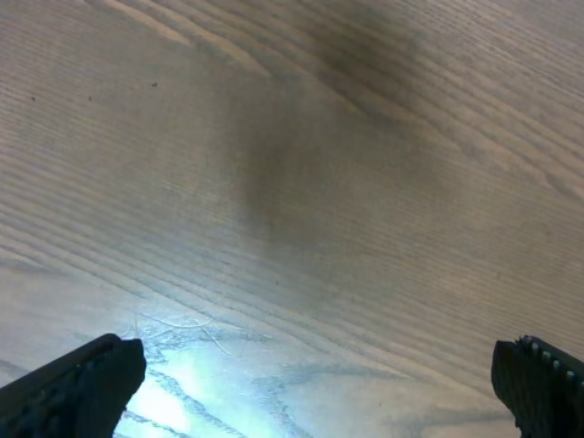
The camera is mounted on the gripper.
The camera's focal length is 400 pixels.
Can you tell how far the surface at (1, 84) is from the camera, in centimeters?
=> 28.1
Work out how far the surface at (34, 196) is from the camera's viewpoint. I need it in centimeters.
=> 27.8
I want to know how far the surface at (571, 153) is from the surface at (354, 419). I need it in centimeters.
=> 28.2
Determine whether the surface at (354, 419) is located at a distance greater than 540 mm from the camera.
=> No
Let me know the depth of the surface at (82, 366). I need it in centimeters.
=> 8.3
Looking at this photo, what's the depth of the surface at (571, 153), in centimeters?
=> 32.0
